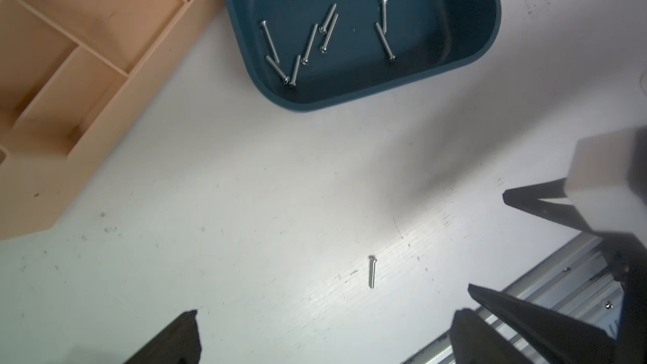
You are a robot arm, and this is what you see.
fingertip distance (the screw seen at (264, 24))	27.7cm.
